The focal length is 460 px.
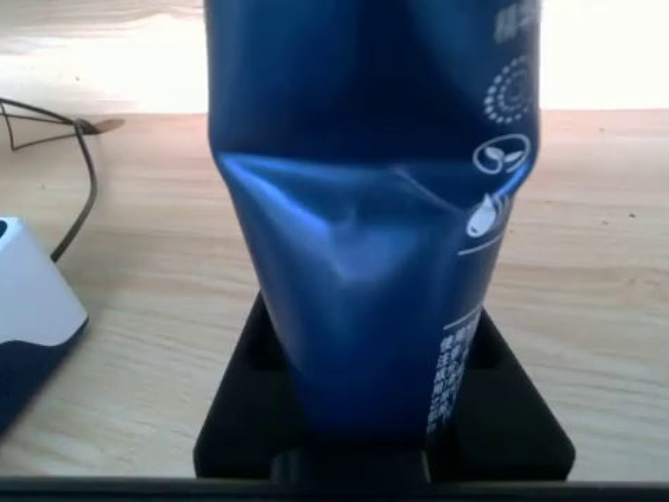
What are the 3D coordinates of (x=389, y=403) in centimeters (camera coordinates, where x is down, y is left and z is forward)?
(2.1, -0.8, 6.3)

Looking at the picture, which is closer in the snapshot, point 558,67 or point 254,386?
point 254,386

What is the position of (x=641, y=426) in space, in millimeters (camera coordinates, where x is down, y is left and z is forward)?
(65, -114, 173)

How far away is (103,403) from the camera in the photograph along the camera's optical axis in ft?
0.693

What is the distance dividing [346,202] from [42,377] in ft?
0.755

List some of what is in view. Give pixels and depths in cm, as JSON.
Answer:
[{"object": "tube", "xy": [367, 209], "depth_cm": 5.0}]

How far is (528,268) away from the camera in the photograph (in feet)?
0.810

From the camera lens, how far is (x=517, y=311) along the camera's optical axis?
22.4cm

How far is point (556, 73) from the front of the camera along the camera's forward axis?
0.371 m

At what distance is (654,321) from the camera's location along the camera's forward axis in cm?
20.9

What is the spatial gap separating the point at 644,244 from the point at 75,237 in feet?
1.214

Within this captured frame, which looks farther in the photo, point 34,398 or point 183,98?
point 183,98

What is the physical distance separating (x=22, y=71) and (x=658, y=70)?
26.70 inches

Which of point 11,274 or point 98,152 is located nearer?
point 11,274

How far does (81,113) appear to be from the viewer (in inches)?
22.71

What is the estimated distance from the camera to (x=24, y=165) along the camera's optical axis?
469 mm

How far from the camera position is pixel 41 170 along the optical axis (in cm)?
44.9

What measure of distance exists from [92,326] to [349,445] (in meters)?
0.235
